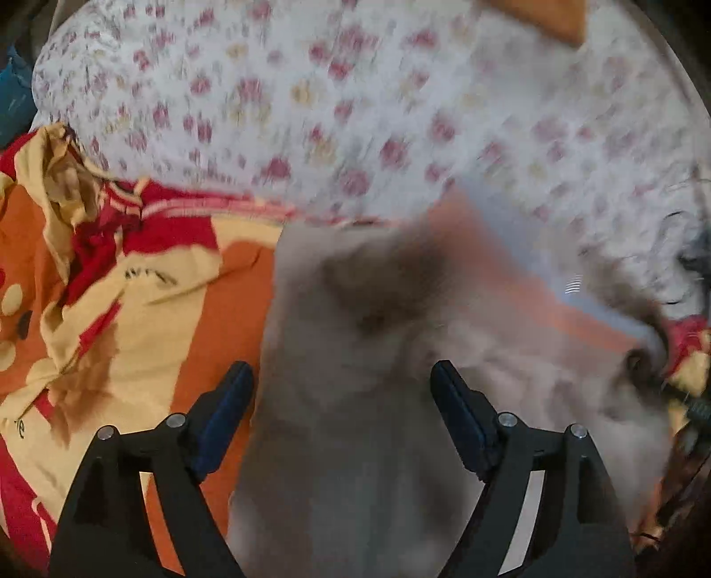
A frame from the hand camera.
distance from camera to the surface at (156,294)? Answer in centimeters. 17
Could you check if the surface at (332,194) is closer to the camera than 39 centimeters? yes
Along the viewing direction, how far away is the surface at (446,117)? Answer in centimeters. 22
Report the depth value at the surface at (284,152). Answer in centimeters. 24
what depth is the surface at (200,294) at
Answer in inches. 8
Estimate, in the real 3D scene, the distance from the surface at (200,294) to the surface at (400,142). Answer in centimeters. 22
